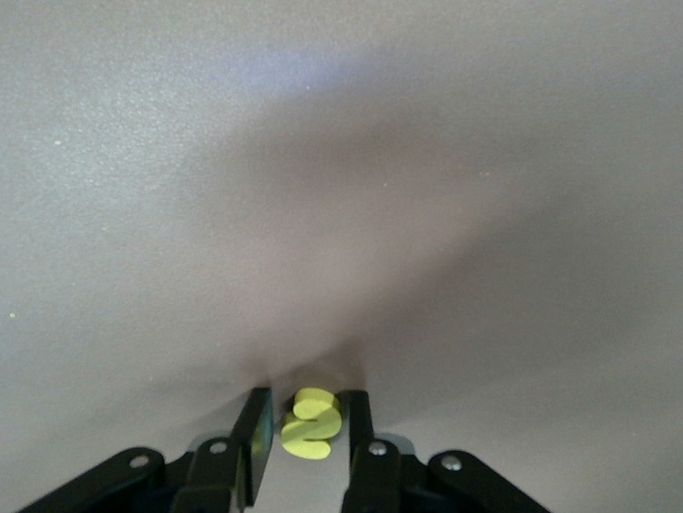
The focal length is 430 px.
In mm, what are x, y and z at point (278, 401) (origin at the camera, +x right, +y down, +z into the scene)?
(-23, 54, 157)

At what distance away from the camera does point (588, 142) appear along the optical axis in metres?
0.138

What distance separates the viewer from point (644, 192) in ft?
0.469

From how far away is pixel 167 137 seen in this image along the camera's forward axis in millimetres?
132

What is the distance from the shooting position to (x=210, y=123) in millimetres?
131

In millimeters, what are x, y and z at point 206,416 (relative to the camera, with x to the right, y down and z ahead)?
(-50, 59, 158)

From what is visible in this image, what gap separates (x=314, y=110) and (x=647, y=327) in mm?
143

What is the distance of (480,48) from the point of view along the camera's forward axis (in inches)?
5.07

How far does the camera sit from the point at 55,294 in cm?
14.3

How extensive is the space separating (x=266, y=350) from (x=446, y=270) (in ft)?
0.227

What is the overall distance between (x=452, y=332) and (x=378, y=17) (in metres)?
0.105

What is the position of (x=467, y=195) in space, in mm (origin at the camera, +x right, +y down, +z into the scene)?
(41, -20, 140)

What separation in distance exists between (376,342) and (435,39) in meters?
0.100

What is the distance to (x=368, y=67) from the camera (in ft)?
0.423

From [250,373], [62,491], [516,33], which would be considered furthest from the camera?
[250,373]

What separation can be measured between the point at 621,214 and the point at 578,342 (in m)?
0.048

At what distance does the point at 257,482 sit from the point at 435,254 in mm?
93

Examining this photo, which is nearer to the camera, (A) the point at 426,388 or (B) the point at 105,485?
(B) the point at 105,485

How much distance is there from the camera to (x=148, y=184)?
0.135 m

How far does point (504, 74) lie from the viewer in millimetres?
131

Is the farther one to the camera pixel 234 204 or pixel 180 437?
pixel 180 437

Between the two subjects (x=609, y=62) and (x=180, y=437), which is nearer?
(x=609, y=62)

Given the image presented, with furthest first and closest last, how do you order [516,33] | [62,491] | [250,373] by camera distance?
[250,373] → [516,33] → [62,491]
